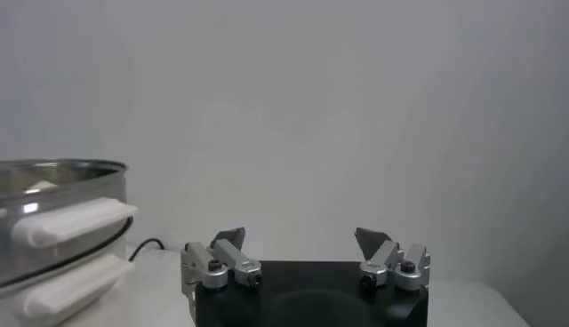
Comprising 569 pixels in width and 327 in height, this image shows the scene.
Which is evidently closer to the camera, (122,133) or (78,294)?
(78,294)

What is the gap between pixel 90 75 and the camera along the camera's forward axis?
631mm

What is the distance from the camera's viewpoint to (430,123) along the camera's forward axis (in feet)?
1.62

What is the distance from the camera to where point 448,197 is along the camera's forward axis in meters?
0.51

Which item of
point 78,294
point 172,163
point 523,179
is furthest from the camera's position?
point 172,163

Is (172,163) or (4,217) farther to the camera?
(172,163)

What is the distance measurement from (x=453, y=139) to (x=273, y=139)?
31.6cm

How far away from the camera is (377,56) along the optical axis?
496 millimetres

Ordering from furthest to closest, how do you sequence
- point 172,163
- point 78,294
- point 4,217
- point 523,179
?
point 172,163 → point 523,179 → point 78,294 → point 4,217

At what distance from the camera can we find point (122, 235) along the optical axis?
338mm

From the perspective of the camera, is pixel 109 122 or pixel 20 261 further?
pixel 109 122

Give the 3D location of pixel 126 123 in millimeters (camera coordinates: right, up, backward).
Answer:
(-348, 90, -624)

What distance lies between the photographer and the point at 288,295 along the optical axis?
0.14m

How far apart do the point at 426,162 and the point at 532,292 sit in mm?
294

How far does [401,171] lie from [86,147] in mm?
674

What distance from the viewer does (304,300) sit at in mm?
133

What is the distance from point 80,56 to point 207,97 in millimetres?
317

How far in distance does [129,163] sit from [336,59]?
486mm

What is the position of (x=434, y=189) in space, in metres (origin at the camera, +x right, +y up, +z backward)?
(0.257, -0.044, -0.509)

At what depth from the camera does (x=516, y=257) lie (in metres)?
0.50

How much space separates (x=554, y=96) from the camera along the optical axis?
451 millimetres

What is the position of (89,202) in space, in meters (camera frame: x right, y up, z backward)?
(-0.194, -0.037, -0.282)

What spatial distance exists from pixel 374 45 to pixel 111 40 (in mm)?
538
